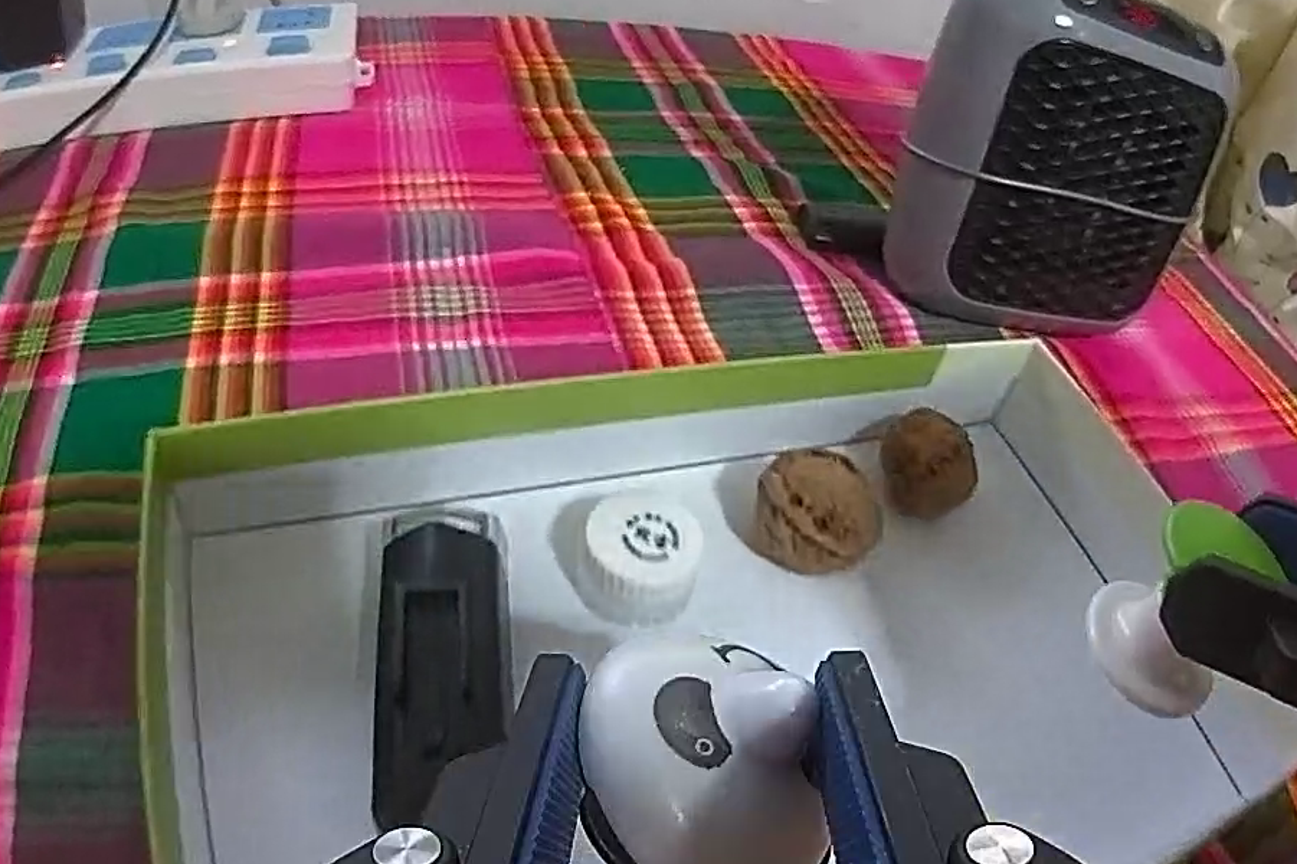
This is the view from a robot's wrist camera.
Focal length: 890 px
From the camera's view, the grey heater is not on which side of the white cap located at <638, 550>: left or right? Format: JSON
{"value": "left"}

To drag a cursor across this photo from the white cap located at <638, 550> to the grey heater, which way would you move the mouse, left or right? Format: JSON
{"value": "right"}

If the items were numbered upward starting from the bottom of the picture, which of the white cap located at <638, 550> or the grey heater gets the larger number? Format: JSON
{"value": "the grey heater"}

